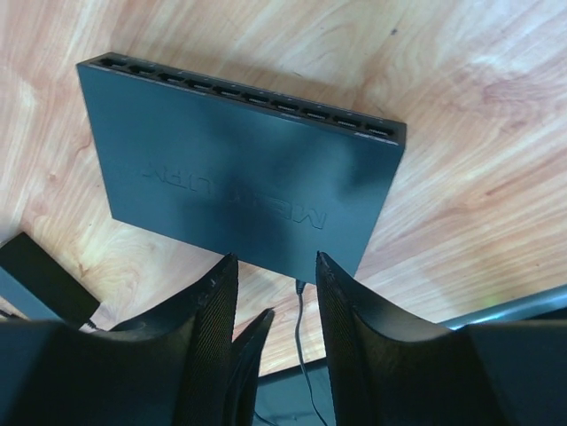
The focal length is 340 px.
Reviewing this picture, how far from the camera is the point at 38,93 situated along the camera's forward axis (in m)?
0.21

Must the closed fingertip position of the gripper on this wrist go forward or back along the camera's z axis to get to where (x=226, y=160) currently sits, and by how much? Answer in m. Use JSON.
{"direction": "forward", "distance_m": 0.020}

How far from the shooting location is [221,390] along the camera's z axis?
0.315 feet

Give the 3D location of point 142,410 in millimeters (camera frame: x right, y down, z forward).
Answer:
(-21, 30, 51)

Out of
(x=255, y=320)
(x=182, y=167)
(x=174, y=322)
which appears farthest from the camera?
(x=255, y=320)

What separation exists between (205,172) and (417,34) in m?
0.11

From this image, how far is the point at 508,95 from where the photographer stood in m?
0.14

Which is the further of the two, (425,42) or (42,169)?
(42,169)

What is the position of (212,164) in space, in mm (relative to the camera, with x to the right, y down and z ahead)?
(-34, -24, 174)

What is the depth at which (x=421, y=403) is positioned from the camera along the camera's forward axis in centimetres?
4.5

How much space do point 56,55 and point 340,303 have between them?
0.21 m

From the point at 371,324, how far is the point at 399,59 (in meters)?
0.12

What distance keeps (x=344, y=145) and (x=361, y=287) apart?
0.07 m

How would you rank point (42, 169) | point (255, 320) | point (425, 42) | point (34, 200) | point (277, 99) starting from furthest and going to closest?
point (34, 200) > point (42, 169) > point (255, 320) > point (277, 99) > point (425, 42)

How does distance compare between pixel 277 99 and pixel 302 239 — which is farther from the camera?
pixel 302 239

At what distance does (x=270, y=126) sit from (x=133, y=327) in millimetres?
105

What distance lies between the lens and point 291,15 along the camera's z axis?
145 millimetres

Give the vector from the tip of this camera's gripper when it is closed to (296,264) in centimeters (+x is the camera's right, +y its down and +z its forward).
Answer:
(1.1, 1.0, 5.0)

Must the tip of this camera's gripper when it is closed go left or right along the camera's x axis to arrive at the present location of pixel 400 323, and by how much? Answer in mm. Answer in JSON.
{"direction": "right", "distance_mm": 26}

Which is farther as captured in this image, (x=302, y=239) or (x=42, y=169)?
(x=42, y=169)

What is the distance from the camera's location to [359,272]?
0.22 m

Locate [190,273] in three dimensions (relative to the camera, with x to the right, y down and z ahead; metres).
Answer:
(-0.073, 0.051, 0.280)

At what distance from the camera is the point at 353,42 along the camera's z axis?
144 millimetres

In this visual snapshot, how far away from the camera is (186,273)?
28.2 centimetres

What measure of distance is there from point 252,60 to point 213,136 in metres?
0.04

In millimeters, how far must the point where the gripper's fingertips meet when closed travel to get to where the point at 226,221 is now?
56

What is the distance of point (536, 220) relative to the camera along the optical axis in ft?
0.55
